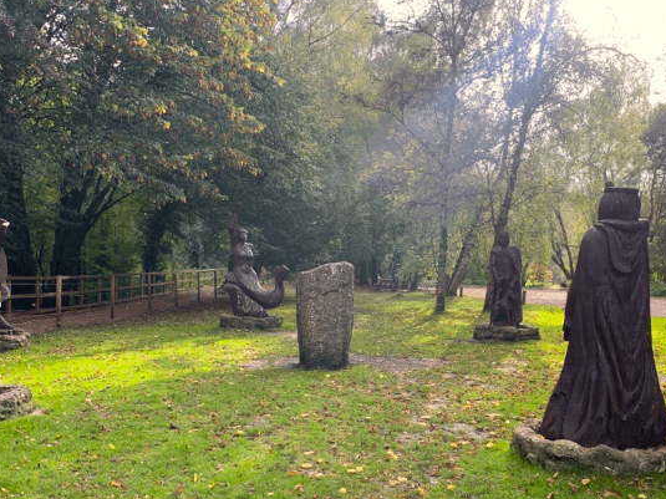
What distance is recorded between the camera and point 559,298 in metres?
33.6

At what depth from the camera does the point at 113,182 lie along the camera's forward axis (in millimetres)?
18832

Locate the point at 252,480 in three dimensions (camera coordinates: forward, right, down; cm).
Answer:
(543, -76, 218)

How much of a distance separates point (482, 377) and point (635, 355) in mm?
4841

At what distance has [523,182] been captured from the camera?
71.6ft

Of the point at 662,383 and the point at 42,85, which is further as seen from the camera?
the point at 42,85

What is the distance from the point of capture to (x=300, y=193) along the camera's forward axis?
26.0 metres

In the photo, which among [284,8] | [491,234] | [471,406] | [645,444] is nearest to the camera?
[645,444]

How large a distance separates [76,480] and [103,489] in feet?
1.20

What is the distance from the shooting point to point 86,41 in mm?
14994

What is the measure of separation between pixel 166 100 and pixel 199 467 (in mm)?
12543

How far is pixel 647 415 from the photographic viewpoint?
544cm

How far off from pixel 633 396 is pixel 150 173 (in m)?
15.9

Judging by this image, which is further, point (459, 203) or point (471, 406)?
point (459, 203)

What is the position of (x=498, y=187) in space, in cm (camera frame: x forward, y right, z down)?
(2132, 625, -235)

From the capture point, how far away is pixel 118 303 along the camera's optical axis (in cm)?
2157

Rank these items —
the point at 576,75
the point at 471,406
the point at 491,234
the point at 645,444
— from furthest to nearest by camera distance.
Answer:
the point at 491,234 → the point at 576,75 → the point at 471,406 → the point at 645,444

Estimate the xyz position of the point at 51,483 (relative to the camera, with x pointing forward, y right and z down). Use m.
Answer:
(5.34, -2.55, 2.13)

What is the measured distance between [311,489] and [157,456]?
1.85 metres

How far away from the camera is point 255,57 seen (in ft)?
69.1

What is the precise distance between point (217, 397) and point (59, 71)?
1008 centimetres

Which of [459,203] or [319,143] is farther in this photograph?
[319,143]

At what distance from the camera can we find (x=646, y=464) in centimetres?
514
